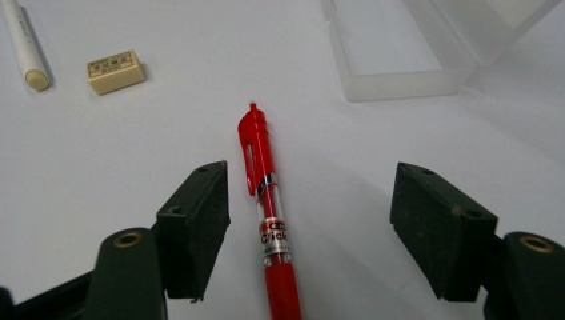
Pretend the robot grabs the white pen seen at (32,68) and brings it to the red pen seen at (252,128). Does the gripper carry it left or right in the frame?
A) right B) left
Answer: A
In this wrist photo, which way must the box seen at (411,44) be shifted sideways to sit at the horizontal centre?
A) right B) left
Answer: B
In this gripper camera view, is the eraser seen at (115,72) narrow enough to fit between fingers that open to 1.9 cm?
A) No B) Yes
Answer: A
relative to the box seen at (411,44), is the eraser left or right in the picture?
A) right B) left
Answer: B
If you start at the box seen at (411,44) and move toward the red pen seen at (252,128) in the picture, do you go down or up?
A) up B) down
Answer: B
